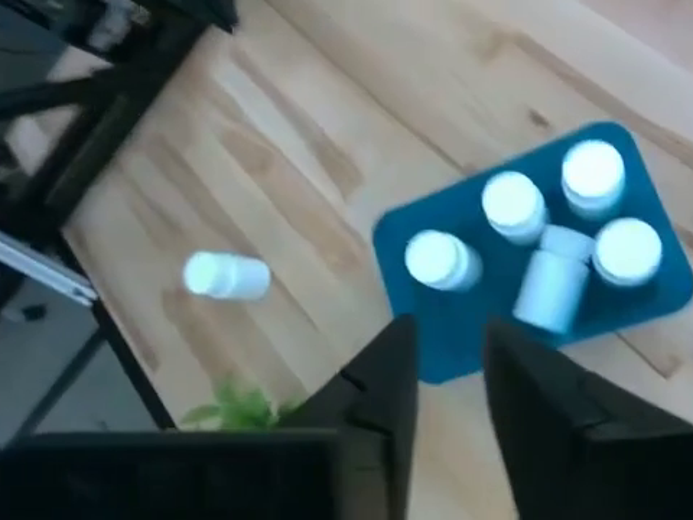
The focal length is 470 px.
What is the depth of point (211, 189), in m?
0.490
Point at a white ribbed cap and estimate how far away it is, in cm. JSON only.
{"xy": [627, 252], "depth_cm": 27.4}
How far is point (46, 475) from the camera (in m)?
0.034
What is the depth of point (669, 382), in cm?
32.1
